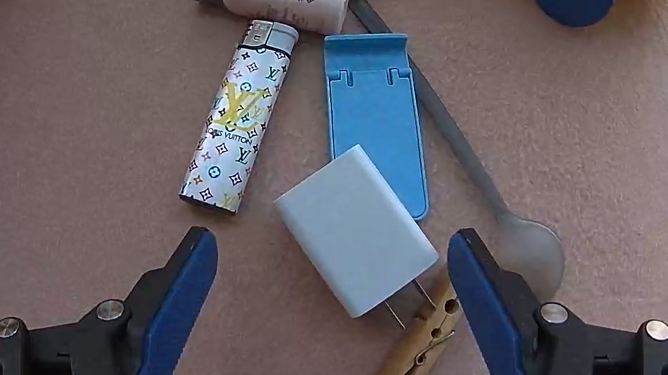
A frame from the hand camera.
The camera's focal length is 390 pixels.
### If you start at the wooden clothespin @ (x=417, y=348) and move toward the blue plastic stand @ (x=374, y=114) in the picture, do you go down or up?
Up.

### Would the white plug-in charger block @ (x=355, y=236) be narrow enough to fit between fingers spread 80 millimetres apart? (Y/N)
Y.

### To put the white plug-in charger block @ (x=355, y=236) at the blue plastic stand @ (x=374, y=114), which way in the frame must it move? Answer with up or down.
Up.

